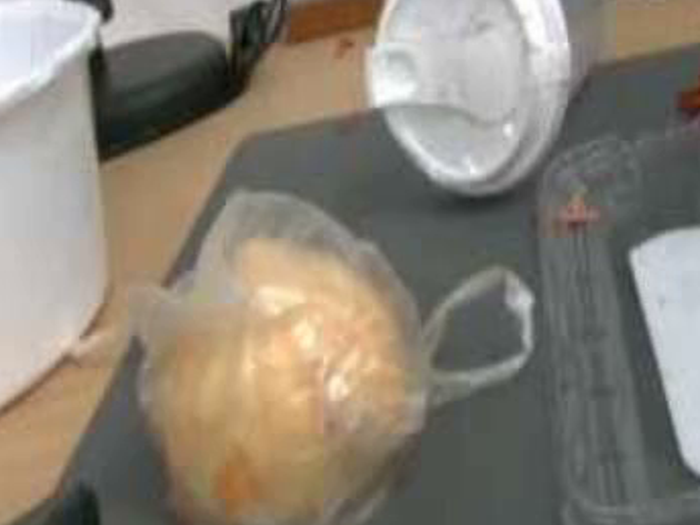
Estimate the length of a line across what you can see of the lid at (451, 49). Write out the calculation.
Physical size ≈ 8.6 cm
Endpoints: (380, 28), (569, 84)
Size in the image = √((569 − 380)² + (84 − 28)²) = 197 px
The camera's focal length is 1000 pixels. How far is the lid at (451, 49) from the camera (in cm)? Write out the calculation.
Distance from the camera = focal length × physical size / size in the image = 1000 × 8.6 / 197 = 43.7 cm
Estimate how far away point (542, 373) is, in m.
0.333
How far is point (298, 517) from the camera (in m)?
0.287
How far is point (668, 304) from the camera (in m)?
0.341
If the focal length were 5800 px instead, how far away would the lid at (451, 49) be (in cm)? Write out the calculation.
Distance from the camera = focal length × physical size / size in the image = 5800 × 8.6 / 197 = 253.2 cm
